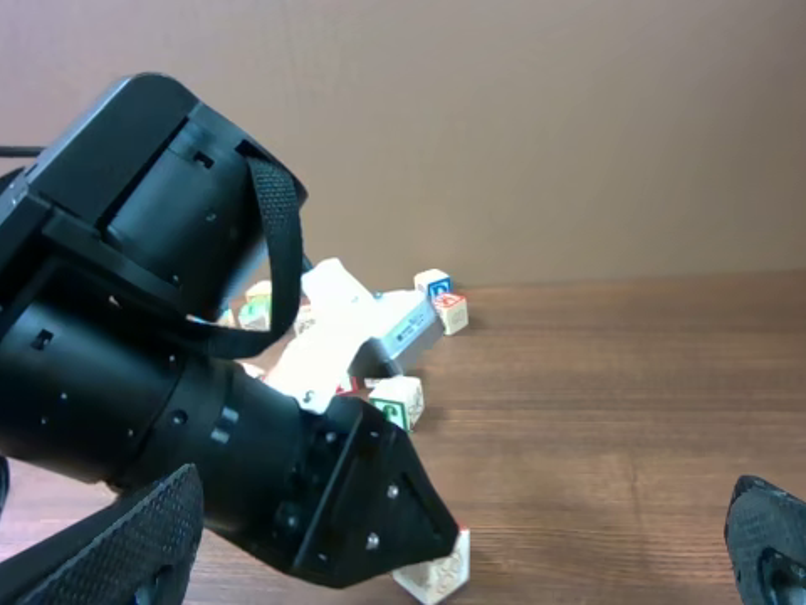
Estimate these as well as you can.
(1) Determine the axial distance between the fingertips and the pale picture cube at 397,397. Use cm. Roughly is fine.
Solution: Approximately 26 centimetres
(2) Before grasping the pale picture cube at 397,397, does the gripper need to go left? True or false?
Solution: True
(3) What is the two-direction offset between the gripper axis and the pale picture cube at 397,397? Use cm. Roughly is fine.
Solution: Left: 5 centimetres, down: 16 centimetres
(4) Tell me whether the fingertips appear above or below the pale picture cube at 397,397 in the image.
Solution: Below
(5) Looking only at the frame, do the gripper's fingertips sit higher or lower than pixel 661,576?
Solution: Higher
